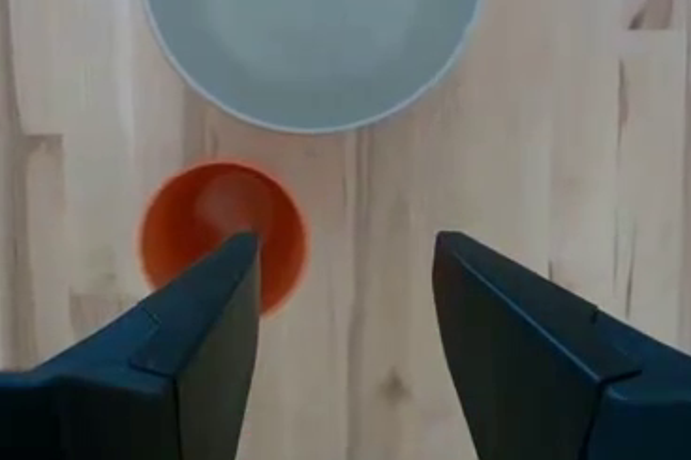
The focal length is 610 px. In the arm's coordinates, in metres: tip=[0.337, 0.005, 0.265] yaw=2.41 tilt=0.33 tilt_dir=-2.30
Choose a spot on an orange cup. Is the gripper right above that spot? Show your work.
Orange cup: pixel (220, 199)
Going straight down, the gripper lands at: (306, 184)
Offset right in the image ≈ -0.050 m
Offset up in the image ≈ -0.007 m
Image right, in the arm's axes = (cos(yaw), sin(yaw)) = (cos(2.41), sin(2.41)) = (-0.744, 0.668)
Image up, in the arm's axes = (-sin(yaw), cos(yaw)) = (-0.668, -0.744)
Move = offset right × image right + offset up × image up = -0.050 × (-0.744, 0.668) + (-0.007) × (-0.668, -0.744) = (0.042, -0.028) m
Goal = tip + move = (0.337, 0.005) + (0.042, -0.028) = (0.379, -0.023) m
Length of the move = √(0.042² + (-0.028)²) = 0.050 m
Lined up (within 0.02 m)? 0.050 ≥ 0.02, so no
